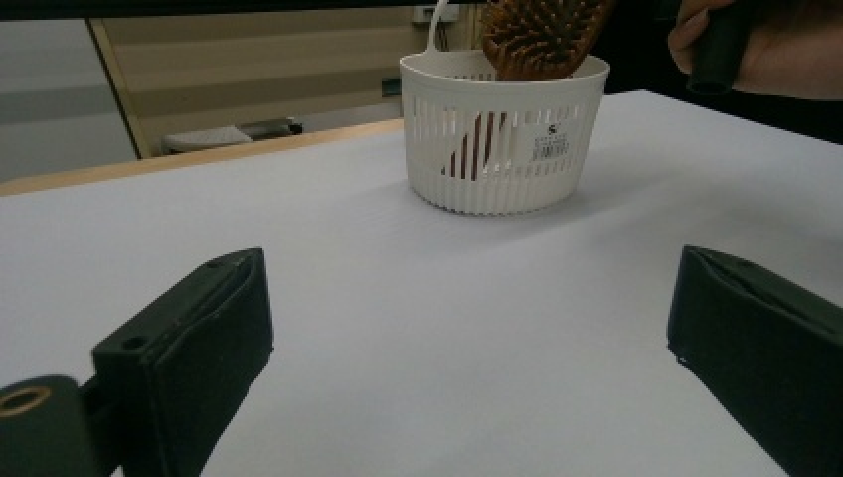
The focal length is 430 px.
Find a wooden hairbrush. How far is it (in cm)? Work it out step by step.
Pixel: (543, 32)
Endpoints: (484, 40), (595, 40)
Apparent span = 595 - 484 = 111 px
Actual span: about 7.8 cm
Depth = focal length * actual span / apparent span = 430 * 7.8 / 111 = 30.2 cm
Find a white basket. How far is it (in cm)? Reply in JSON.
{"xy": [496, 134], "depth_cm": 29.1}
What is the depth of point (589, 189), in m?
0.38
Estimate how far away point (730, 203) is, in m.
0.35
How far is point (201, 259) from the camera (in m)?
0.28
